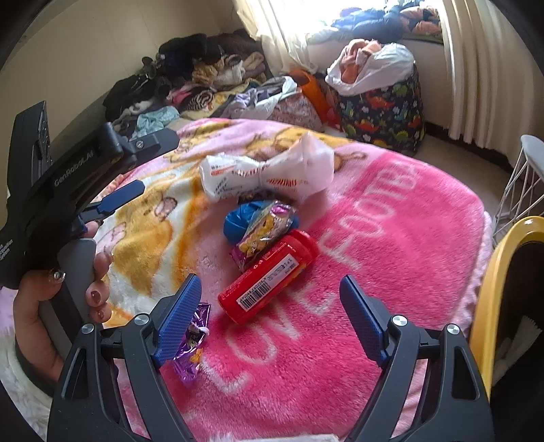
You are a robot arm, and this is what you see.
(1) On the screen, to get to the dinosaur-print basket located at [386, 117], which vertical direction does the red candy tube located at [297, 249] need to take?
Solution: up
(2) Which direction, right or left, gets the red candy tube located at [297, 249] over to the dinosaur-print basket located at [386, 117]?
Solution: right
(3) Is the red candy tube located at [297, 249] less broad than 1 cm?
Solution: no
